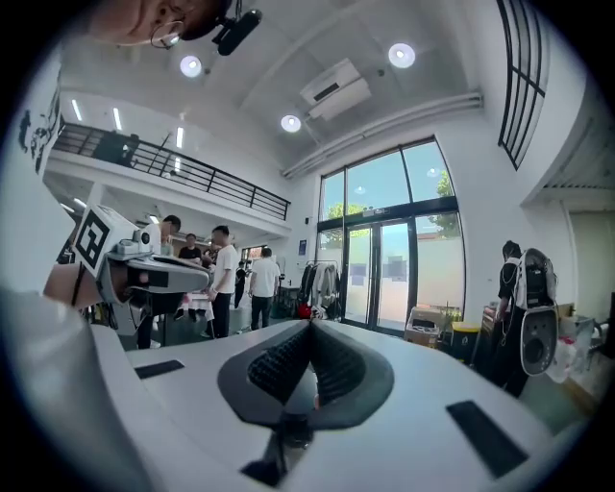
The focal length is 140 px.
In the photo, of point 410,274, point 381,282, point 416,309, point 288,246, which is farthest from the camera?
point 288,246

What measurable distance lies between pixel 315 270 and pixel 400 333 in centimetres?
272.8

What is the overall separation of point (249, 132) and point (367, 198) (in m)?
4.873

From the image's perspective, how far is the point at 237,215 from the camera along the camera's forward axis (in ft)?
14.667

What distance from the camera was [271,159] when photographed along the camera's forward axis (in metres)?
5.467

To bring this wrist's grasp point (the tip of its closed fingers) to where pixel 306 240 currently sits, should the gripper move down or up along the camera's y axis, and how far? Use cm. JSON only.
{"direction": "up", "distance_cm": 37.9}

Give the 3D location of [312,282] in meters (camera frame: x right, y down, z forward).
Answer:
(0.027, 0.948, 4.103)

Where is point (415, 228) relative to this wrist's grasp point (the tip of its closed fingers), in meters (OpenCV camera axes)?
(2.438, -0.566, 2.864)

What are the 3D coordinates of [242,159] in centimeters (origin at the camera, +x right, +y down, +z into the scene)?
(-260.2, -342.6, 464.0)

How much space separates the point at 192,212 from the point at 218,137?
9.496 feet

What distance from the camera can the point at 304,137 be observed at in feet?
15.514

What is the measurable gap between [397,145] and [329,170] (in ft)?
8.232

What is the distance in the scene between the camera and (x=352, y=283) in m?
3.987

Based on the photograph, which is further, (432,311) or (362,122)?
(362,122)

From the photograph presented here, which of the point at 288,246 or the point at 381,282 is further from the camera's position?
the point at 288,246

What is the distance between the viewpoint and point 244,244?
830.4cm

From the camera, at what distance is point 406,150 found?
3.227 m

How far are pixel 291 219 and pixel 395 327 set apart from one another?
508.6 centimetres

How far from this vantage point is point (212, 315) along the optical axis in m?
1.794

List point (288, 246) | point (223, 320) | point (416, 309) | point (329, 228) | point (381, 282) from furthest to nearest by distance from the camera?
point (288, 246) → point (329, 228) → point (381, 282) → point (416, 309) → point (223, 320)

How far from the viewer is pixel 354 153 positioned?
4034 mm

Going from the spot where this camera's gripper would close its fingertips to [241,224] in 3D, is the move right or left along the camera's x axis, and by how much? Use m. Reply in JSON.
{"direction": "left", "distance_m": 2.448}

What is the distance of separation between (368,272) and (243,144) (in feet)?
20.899

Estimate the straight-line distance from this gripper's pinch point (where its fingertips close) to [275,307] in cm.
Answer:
489.1

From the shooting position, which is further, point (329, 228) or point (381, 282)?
point (329, 228)

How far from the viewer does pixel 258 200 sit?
506.6 cm

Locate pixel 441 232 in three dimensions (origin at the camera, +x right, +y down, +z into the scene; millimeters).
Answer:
(2842, -395, 2552)
